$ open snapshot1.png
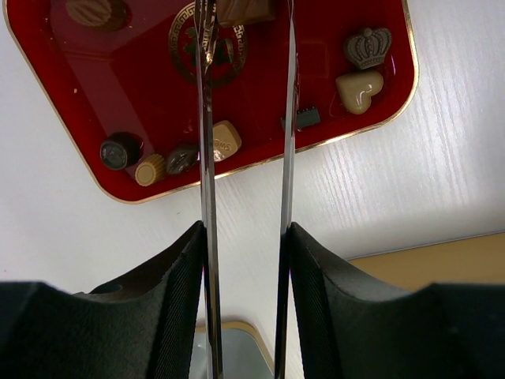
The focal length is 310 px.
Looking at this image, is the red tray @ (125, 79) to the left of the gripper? Yes.
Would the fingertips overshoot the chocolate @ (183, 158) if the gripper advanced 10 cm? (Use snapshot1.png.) Yes.
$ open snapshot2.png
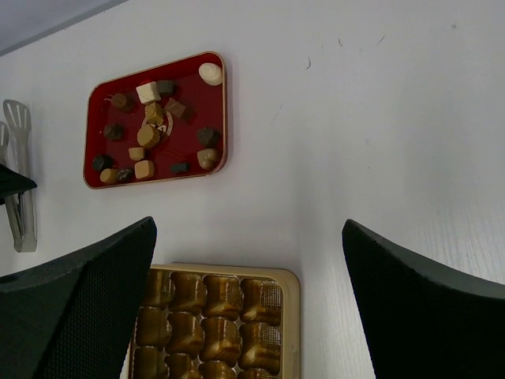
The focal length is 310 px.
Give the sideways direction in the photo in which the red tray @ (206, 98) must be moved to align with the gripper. right
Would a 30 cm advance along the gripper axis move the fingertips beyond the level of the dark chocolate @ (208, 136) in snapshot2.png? Yes.
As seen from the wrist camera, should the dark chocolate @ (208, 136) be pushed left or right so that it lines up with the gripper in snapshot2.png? right
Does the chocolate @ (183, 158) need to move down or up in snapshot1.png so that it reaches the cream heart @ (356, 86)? up
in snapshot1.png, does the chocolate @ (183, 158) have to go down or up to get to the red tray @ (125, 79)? up
